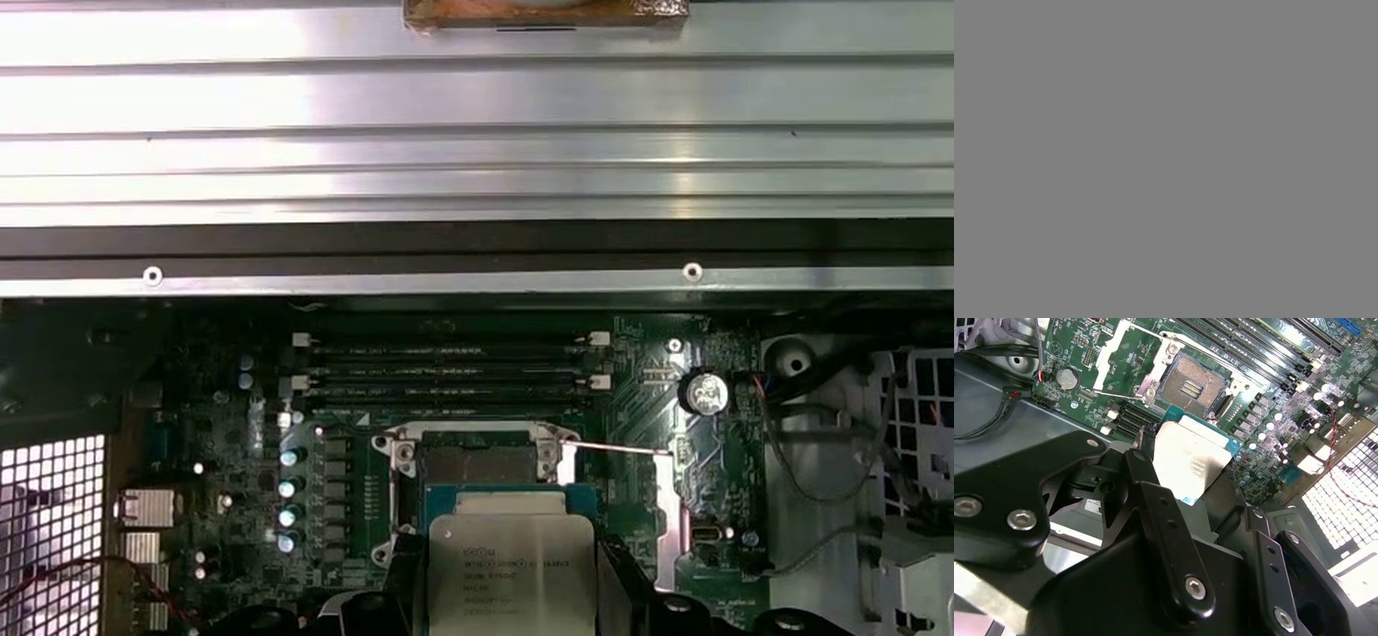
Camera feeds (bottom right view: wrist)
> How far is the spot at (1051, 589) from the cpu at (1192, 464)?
Estimated: 11.7 cm.
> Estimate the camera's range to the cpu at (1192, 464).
I'd say 16.2 cm.
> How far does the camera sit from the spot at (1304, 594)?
Roughly 9.6 cm.
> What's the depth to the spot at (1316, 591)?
It's about 9.3 cm away.
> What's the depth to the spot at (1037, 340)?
The depth is 23.0 cm.
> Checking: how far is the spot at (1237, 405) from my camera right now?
I'd say 27.2 cm.
